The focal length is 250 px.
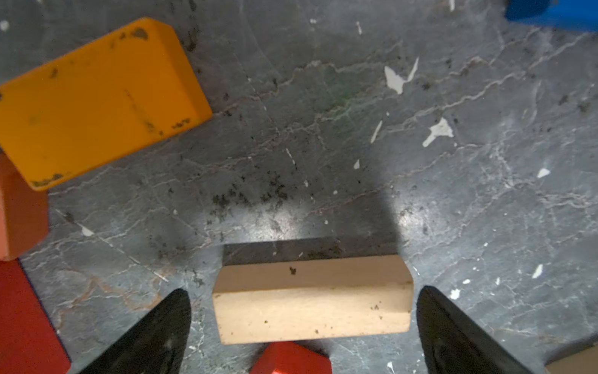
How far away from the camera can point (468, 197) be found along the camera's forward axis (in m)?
0.10

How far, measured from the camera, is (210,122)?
3.43 inches

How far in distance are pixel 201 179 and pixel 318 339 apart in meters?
0.09

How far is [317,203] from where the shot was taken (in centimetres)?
10.0

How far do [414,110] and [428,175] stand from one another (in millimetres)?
25

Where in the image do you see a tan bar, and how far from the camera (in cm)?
[313, 305], 10.1 cm

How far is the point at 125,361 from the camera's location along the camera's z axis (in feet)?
0.23

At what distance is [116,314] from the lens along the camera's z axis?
12.0 centimetres

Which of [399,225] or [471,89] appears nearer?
[471,89]

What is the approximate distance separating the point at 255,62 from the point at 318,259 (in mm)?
76

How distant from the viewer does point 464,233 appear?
106 mm

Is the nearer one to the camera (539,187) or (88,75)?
(88,75)

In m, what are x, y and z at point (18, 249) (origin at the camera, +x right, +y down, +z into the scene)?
(-0.097, 0.020, 0.093)

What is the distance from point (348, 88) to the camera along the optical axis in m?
0.08

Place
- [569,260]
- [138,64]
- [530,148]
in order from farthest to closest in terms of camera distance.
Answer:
[569,260]
[530,148]
[138,64]

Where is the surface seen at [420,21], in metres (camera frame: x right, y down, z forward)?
(0.038, -0.049, 0.075)

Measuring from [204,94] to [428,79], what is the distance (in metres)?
0.07

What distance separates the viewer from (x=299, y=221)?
10.3 cm
